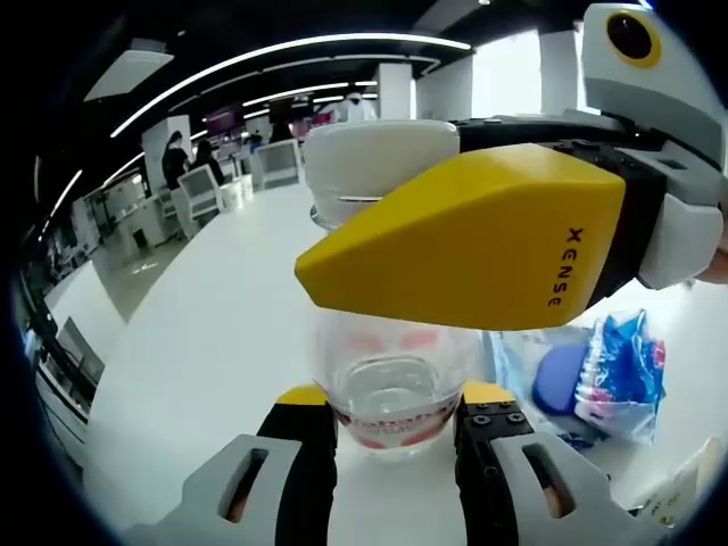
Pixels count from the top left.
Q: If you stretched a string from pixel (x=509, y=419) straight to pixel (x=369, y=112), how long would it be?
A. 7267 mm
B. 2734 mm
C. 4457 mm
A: B
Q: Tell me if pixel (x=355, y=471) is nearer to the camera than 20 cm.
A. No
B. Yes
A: B
